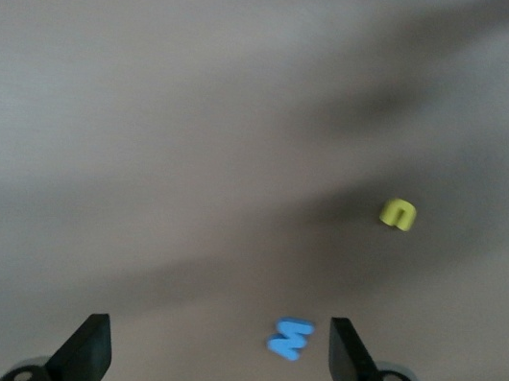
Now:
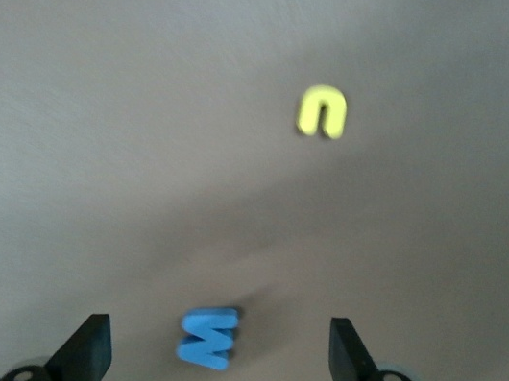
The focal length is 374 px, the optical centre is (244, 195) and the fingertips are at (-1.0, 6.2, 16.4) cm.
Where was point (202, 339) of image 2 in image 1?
[286, 338]
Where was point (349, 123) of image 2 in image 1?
[412, 223]
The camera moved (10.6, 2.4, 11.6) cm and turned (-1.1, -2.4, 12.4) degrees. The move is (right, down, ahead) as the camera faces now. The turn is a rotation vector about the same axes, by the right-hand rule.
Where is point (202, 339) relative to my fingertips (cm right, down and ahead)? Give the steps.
In image 1: (286, 338)
Lens distortion: small
With the camera's turn undone = (286, 338) rotated by (1.1, 2.4, -12.4) degrees = (331, 317)
Shift in x = 331 − 202 = 129 px
Pixels from centre = 331 − 244 = 87 px
Depth = (focal length × move right − pixels from centre × move ahead) ÷ shift = (374 × 10.6 − 87 × 11.6) ÷ 129 = (3964.4 − 1009.2) ÷ 129 = 2955.2 ÷ 129 = 22.9 cm
Right of the camera = (x − centre x) × depth ÷ focal length = (202 − 244) × 22.9 ÷ 374 = -2.6 cm
Down from the camera = (y − centre y) × depth ÷ focal length = (339 − 195) × 22.9 ÷ 374 = 8.8 cm
From the fingertips = (right, down, depth) − fingertips = (-2.6, 8.8, 22.9) − (-1.0, 6.2, 16.4) = (-1.6, 2.6, 6.5) cm
Between the fingers? no
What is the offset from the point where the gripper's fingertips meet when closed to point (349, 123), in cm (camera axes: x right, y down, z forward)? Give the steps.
In image 1: (412, 223)
Lens distortion: small
With the camera's turn undone = (412, 223) rotated by (1.1, 2.4, -12.4) degrees = (432, 177)
Shift in x = 432 − 349 = 83 px
Pixels from centre = 432 − 244 = 188 px
Depth = (focal length × move right − pixels from centre × move ahead) ÷ shift = (374 × 10.6 − 188 × 11.6) ÷ 83 = (3964.4 − 2180.8) ÷ 83 = 1783.6 ÷ 83 = 21.5 cm
Right of the camera = (x − centre x) × depth ÷ focal length = (349 − 244) × 21.5 ÷ 374 = 6.0 cm
Down from the camera = (y − centre y) × depth ÷ focal length = (123 − 195) × 21.5 ÷ 374 = -4.1 cm
From the fingertips = (right, down, depth) − fingertips = (6.0, -4.1, 21.5) − (-1.0, 6.2, 16.4) = (7.0, -10.3, 5.1) cm
Between the fingers? no
